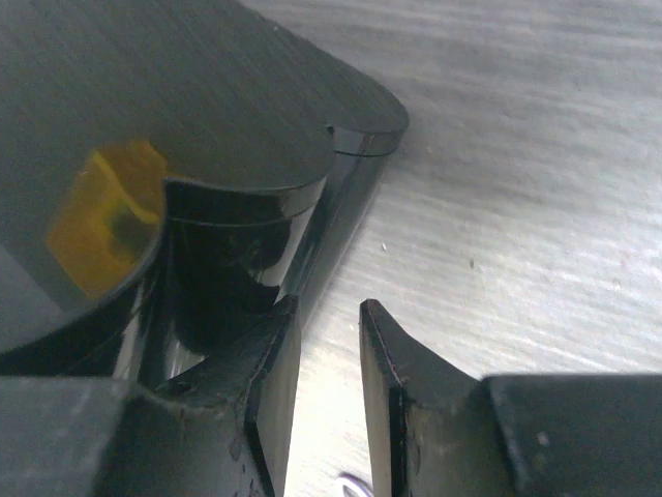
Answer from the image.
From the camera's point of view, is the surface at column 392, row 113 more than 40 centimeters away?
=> No.
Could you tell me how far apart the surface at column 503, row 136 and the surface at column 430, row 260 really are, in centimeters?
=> roughly 6 centimeters
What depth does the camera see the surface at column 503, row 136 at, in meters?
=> Somewhere near 0.16 meters.
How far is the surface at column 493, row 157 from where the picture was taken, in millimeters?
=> Roughly 168 millimeters.
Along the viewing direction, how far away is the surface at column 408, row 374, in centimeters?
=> The depth is 8 centimeters.
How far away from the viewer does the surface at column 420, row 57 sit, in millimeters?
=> It's 166 millimeters away.
